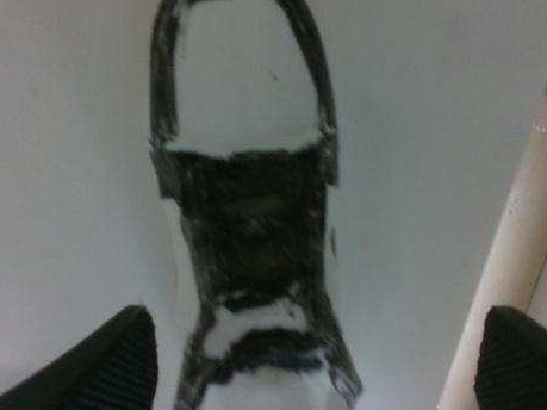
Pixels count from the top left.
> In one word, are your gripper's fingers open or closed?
Open
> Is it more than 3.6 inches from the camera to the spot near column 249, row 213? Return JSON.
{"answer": true}
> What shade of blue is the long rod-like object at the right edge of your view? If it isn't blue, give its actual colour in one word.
Beige
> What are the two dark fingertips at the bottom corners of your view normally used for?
They are used for gripping and holding objects.
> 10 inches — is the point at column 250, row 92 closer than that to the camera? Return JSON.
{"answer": true}
